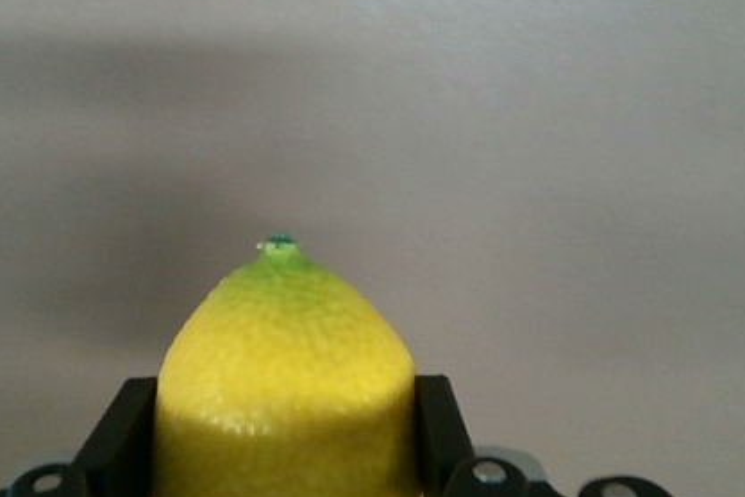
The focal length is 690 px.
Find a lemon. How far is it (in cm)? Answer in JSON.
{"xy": [283, 412], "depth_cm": 12.7}
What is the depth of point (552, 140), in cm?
32.1
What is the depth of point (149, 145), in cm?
31.7
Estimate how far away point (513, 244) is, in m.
0.33
